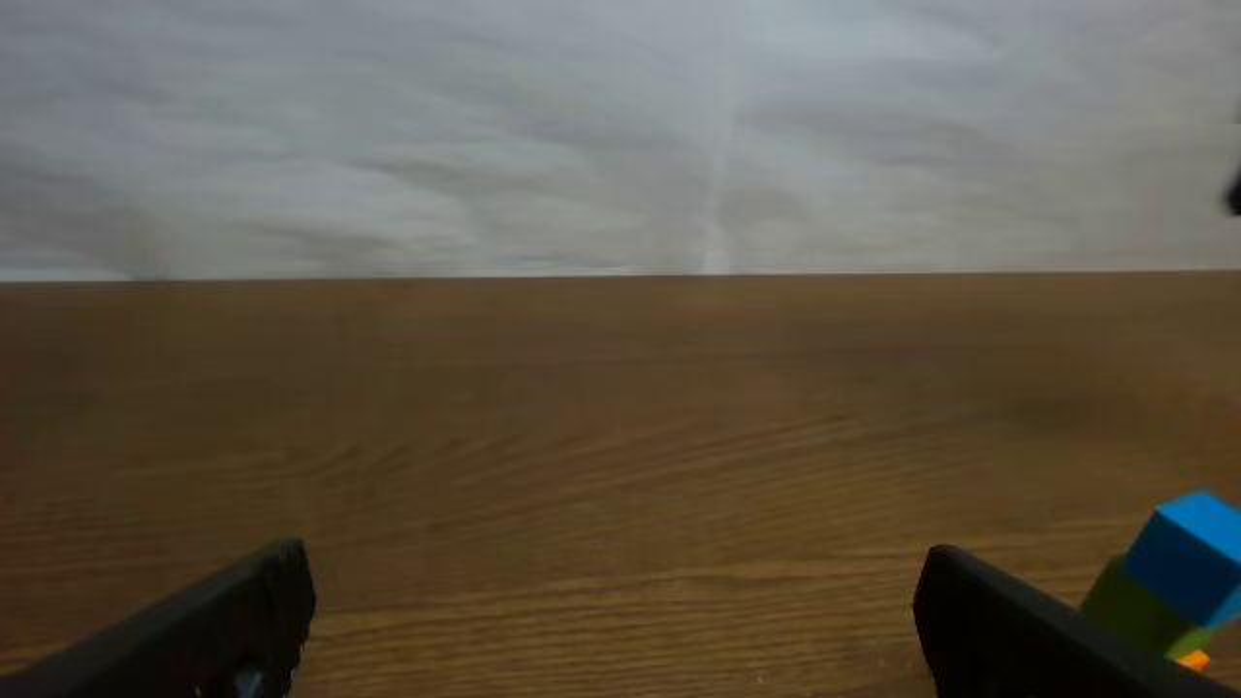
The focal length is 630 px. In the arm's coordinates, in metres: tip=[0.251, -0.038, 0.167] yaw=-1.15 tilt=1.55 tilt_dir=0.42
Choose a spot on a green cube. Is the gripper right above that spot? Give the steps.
Green cube: pixel (1121, 607)
Where the gripper would land: below the image
Error right in the image ≈ 0.186 m
Error up in the image ≈ 0.098 m
Image right, in the arm's axes = (cos(yaw), sin(yaw)) = (cos(-1.15), sin(-1.15)) = (0.408, -0.913)
Image up, in the arm's axes = (-sin(yaw), cos(yaw)) = (0.913, 0.408)
Move = error right × image right + error up × image up = 0.186 × (0.408, -0.913) + 0.098 × (0.913, 0.408) = (0.165, -0.130) m
Target = tip + move = (0.251, -0.038) + (0.165, -0.130) = (0.416, -0.168) m
Length of the move = √(0.165² + (-0.130)²) = 0.210 m
Lined up (within 0.02 m)? 0.210 ≥ 0.02, so no
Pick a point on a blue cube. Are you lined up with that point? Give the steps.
Blue cube: pixel (1183, 561)
Where the gripper would land: below the image
Error right in the image ≈ 0.188 m
Error up in the image ≈ 0.091 m
Image right, in the arm's axes = (cos(yaw), sin(yaw)) = (cos(-1.15), sin(-1.15)) = (0.408, -0.913)
Image up, in the arm's axes = (-sin(yaw), cos(yaw)) = (0.913, 0.408)
Move = error right × image right + error up × image up = 0.188 × (0.408, -0.913) + 0.091 × (0.913, 0.408) = (0.160, -0.135) m
Target = tip + move = (0.251, -0.038) + (0.160, -0.135) = (0.411, -0.173) m
Length of the move = √(0.160² + (-0.135)²) = 0.209 m
Lined up (within 0.02 m)? 0.209 ≥ 0.02, so no
